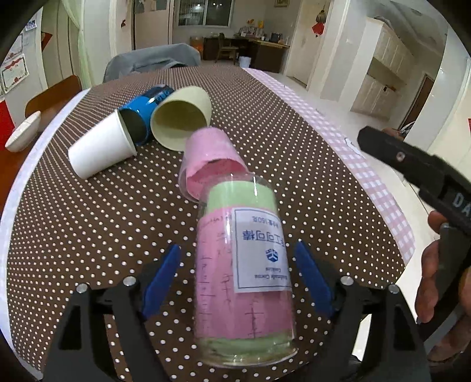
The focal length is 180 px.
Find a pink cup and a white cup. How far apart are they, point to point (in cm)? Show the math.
Pink cup: pixel (210, 155), depth ~ 16.2 cm
White cup: pixel (107, 145), depth ~ 17.5 cm
Difference in the image plane ~ 13.8 cm
Depth difference = 17.5 - 16.2 = 1.3 cm
Distance = sqrt(difference in the image plane**2 + depth difference**2) = sqrt(13.8**2 + 1.3**2) = 13.9 cm
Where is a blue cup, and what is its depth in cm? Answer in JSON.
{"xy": [136, 113], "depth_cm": 20.0}
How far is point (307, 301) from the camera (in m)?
0.145
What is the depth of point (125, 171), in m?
0.212
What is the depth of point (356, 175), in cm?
27.0
